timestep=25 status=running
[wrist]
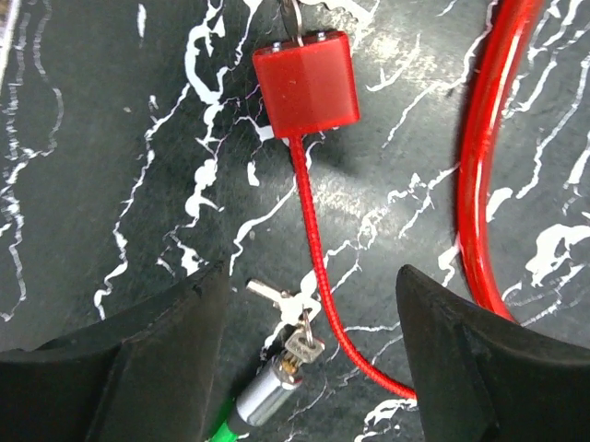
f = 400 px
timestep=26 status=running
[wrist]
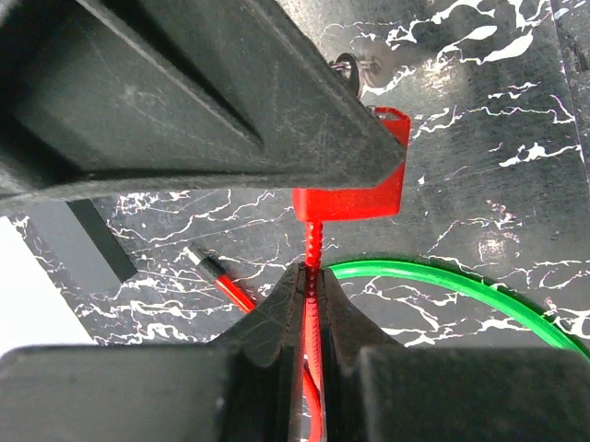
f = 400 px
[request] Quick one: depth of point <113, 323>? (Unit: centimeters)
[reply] Approximately 60.6 centimetres
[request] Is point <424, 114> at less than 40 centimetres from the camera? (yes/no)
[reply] Yes
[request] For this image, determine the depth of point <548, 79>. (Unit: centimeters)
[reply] Approximately 21.7 centimetres
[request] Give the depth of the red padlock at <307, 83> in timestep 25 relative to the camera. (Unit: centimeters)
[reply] Approximately 13.9 centimetres
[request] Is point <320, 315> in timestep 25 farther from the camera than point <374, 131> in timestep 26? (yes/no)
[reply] Yes
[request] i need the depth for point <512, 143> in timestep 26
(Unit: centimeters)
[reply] Approximately 24.1 centimetres
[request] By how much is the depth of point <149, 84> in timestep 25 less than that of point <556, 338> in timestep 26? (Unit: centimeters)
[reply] 12.3 centimetres
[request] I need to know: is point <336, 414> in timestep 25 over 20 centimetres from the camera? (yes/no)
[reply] Yes
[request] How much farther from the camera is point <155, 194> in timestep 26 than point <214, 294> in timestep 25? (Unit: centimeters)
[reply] 29.1 centimetres
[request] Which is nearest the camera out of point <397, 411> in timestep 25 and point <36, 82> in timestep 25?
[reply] Point <36, 82> in timestep 25
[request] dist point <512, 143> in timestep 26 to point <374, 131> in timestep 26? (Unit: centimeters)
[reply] Approximately 19.6 centimetres
